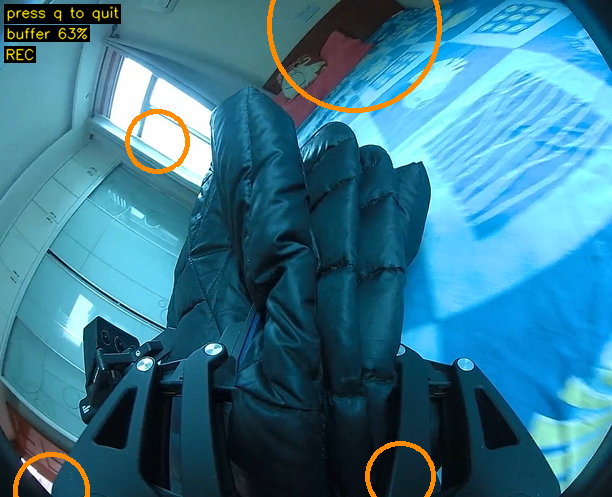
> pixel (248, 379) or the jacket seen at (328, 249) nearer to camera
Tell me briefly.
It looks like pixel (248, 379) is nearer.
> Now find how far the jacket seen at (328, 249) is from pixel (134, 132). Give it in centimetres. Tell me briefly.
288.9cm or so.
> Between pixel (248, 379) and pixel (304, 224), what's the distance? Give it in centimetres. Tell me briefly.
I'd say 6.0cm.
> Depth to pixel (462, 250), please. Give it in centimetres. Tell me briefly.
Pixel (462, 250) sits about 13.2cm away.
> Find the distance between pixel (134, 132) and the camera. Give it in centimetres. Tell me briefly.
185.6cm or so.
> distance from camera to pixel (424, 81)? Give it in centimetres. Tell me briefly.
It's roughly 27.1cm from the lens.
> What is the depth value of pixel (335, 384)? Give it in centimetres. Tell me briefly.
7.1cm or so.
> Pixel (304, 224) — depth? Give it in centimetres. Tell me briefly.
Somewhere near 9.1cm.
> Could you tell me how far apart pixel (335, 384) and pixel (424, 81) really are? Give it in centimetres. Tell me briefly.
Best guess: 41.3cm.
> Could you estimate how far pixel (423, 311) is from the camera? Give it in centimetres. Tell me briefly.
Close to 13.7cm.
